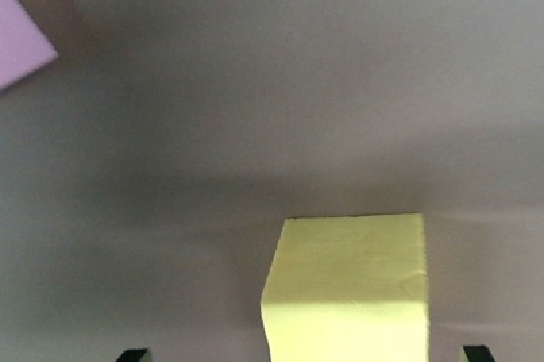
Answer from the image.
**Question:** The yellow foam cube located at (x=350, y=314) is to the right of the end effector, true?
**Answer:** Yes

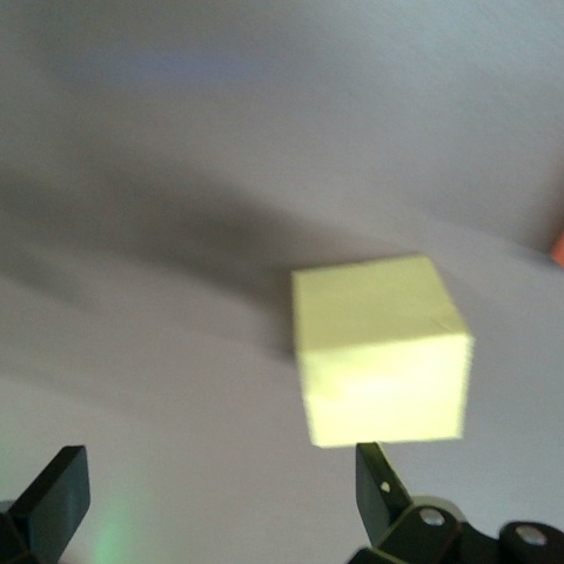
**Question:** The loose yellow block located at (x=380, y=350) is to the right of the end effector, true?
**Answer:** Yes

